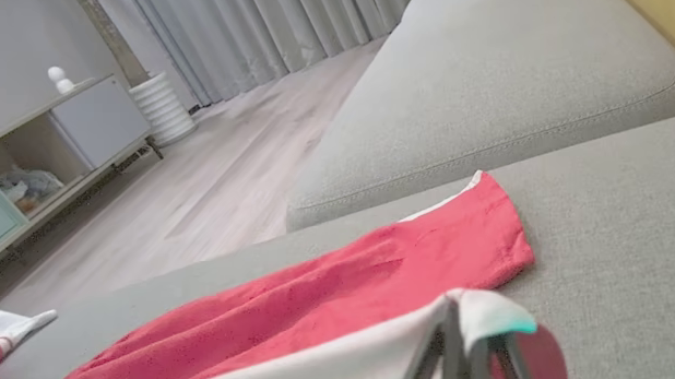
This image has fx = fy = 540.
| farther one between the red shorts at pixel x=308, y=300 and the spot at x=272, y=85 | the spot at x=272, y=85 |
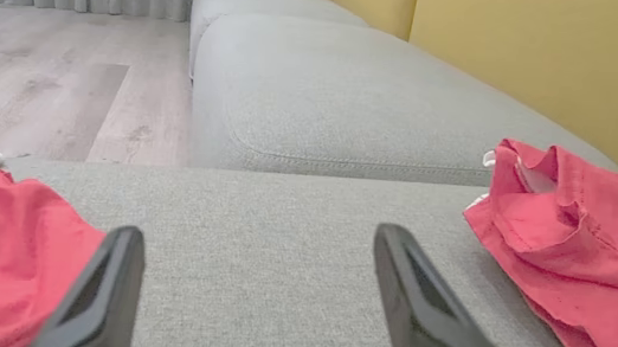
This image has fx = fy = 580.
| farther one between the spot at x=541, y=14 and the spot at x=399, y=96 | the spot at x=541, y=14 |
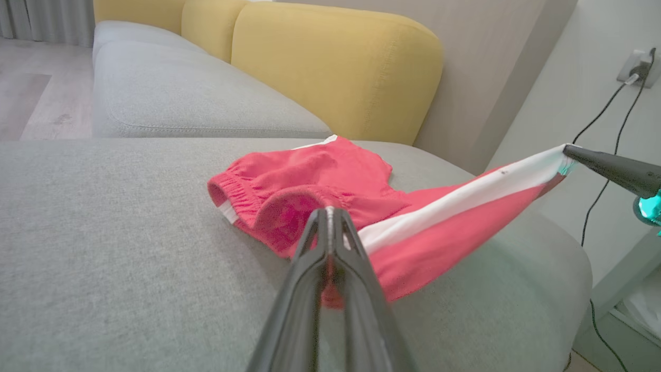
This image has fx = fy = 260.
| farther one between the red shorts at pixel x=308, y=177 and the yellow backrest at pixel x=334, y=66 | the yellow backrest |
